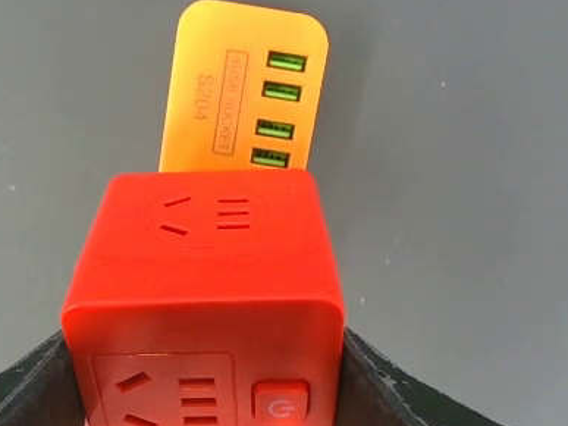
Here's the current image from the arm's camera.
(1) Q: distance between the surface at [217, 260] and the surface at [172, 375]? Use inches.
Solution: Approx. 1.0 inches.
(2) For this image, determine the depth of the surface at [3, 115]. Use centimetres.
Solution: Approx. 21.3 centimetres.
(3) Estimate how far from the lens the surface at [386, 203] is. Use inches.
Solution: Approx. 9.0 inches.
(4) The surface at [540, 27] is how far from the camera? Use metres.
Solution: Approx. 0.223 metres.
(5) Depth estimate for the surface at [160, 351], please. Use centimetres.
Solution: Approx. 11.5 centimetres.
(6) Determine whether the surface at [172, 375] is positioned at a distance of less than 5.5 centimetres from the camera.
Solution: No.
